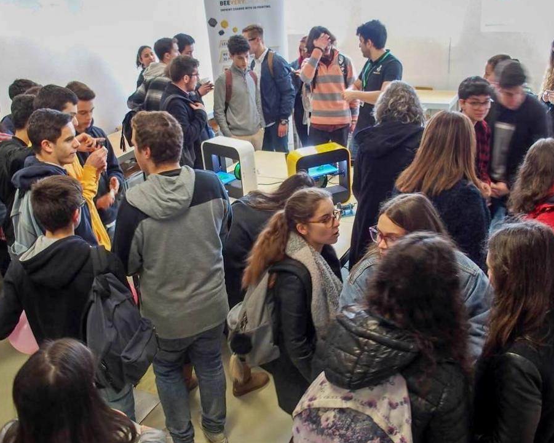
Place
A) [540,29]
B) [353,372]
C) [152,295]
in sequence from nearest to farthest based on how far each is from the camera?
[353,372], [152,295], [540,29]

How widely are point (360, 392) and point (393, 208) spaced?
2.43 ft

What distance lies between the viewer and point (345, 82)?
4.45 meters

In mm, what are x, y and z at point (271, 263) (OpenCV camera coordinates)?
(-18, 140, 1713)

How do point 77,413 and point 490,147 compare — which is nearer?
point 77,413

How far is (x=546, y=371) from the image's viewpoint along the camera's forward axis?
46.8 inches

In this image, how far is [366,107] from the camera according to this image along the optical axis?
403 cm

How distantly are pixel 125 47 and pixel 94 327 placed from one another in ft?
13.8

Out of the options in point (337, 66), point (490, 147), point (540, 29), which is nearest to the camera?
point (490, 147)

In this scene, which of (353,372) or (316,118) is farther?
(316,118)

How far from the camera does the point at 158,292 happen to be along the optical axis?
6.61 feet

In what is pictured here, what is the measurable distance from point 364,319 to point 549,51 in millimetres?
5346

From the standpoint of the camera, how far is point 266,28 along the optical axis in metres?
5.79

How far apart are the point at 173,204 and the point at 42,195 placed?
427mm

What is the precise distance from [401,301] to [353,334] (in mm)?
121

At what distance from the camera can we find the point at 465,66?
5.79 metres

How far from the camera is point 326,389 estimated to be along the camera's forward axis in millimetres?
1119

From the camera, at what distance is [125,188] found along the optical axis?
3085 mm

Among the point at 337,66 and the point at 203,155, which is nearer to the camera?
the point at 203,155

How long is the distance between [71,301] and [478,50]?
5306mm

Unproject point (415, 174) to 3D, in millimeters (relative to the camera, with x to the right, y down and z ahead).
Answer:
(566, -191, 2118)

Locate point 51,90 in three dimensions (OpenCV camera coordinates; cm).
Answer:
(-111, -64, 256)

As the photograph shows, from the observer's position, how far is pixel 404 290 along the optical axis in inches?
42.0
